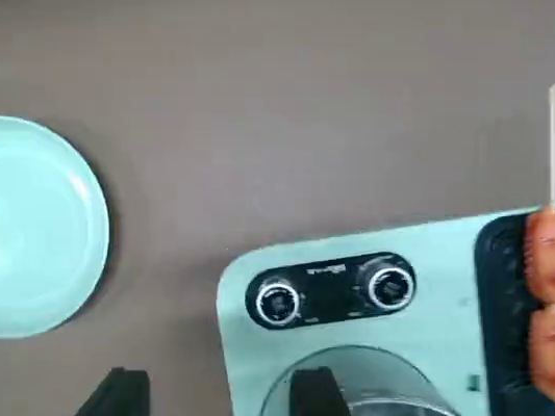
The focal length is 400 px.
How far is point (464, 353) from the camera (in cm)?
31.9
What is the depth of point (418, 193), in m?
0.36
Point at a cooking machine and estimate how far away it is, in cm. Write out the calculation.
Pixel: (349, 313)
Endpoints: (231, 397), (527, 354)
Span in pixels = √((527 − 231)² + (397 − 354)²) = 299 px
Real span ≈ 23.9 cm
Depth = focal length × real span ÷ span in pixels = 400 × 23.9 ÷ 299 = 32.0 cm
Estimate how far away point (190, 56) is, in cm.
35.9
